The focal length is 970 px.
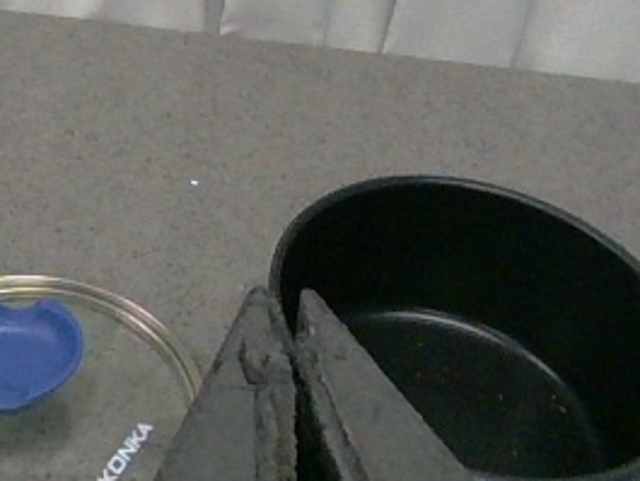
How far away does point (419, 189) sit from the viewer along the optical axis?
1.509ft

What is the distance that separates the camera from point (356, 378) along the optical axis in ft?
0.283

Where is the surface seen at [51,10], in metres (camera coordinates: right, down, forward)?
(-0.206, -0.177, 0.714)

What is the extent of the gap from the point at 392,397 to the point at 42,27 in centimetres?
67.0

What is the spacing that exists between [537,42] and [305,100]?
0.645ft

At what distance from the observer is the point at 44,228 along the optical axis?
20.63 inches

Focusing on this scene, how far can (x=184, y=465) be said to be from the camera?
2.90 inches

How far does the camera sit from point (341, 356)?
0.089 m

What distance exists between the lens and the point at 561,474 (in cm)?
44.4

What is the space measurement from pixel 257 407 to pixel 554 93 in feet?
2.248

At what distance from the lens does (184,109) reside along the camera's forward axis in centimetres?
63.7

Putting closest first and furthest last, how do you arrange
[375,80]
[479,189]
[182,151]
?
[479,189] → [182,151] → [375,80]

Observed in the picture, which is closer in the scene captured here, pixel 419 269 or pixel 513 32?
pixel 419 269

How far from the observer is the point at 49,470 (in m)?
0.402

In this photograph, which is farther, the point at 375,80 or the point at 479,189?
the point at 375,80

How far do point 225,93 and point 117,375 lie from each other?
271 millimetres

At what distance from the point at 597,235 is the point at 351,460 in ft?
1.283

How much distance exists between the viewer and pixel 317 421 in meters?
0.082

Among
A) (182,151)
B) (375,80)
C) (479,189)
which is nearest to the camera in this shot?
(479,189)

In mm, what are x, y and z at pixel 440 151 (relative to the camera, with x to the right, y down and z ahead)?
(78, -60, 647)

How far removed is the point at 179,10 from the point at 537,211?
358 millimetres

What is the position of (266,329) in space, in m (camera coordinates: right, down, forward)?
(-0.005, 0.008, 0.092)

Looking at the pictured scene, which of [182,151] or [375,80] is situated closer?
[182,151]
